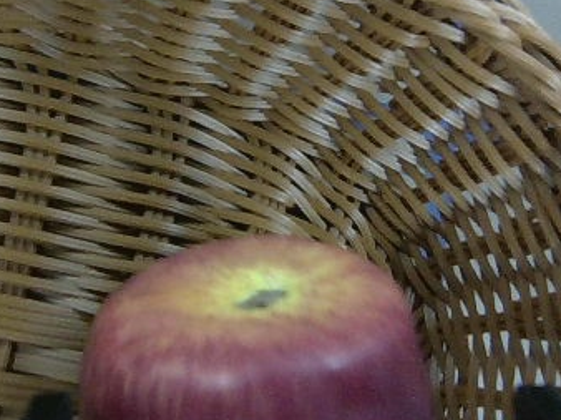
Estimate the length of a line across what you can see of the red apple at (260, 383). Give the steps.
Actual size: about 8.3 cm
Edges: (82, 383), (429, 383)
Size in pixels = 429 - 82 = 347 px
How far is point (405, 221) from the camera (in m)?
0.23
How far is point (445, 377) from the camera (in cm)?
22.8
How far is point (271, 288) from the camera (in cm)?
17.9
